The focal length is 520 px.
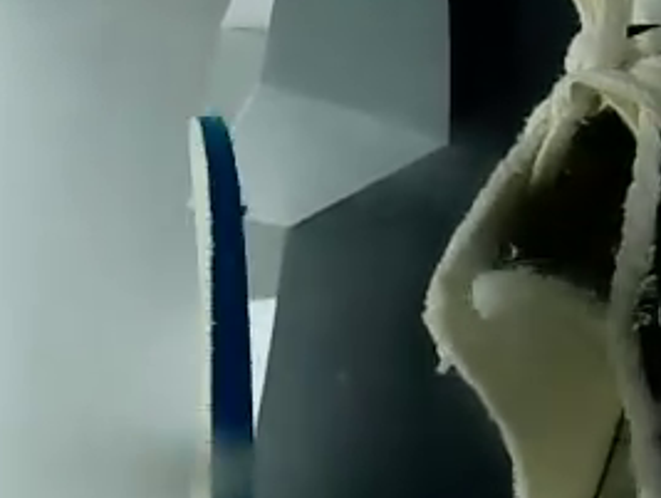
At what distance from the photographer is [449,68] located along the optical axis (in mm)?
384

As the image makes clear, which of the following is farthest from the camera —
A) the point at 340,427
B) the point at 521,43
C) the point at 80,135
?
the point at 80,135

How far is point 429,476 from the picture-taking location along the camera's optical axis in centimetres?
30.3

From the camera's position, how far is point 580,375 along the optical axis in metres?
0.160

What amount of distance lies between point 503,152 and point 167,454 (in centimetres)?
138.4

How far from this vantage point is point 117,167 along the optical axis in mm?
1412

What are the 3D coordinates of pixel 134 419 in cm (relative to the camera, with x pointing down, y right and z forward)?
(47.7, -55.5, 135.7)

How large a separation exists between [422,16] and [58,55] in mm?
1364

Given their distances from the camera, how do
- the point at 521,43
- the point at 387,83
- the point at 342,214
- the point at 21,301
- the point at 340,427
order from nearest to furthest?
1. the point at 521,43
2. the point at 387,83
3. the point at 340,427
4. the point at 342,214
5. the point at 21,301

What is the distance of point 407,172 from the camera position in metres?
0.422

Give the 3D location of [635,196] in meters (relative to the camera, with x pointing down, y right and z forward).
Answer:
(-0.016, 0.070, 0.106)

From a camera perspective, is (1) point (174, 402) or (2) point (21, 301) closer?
(2) point (21, 301)

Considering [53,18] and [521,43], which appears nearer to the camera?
[521,43]

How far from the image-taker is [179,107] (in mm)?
1490

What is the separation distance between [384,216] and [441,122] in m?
0.106

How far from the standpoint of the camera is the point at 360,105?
13.72 inches

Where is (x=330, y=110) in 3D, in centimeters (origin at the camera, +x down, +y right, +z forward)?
(-9.5, 0.2, 35.0)

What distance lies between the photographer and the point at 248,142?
16.38 inches

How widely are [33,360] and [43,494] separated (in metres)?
0.398

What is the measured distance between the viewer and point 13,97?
130.0cm

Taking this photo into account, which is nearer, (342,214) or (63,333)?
(342,214)

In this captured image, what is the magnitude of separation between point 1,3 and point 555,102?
1.742 metres

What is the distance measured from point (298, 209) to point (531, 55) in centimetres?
35.8
